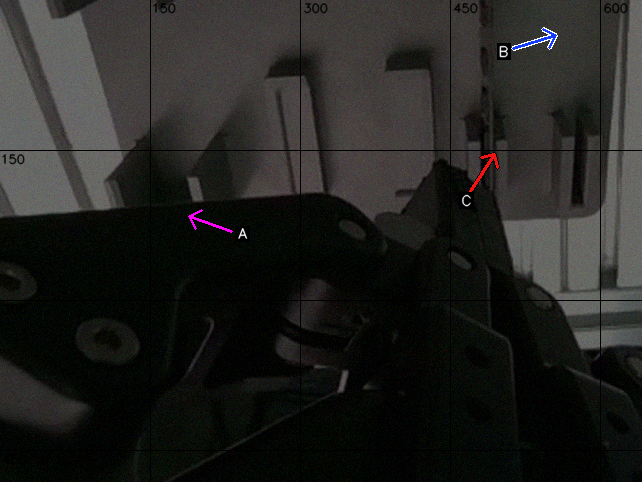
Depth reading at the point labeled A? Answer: 100 millimeters.
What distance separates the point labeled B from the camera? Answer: 268 millimeters.
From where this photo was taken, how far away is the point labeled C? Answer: 273 millimeters.
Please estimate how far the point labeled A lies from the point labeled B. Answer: 214 millimeters.
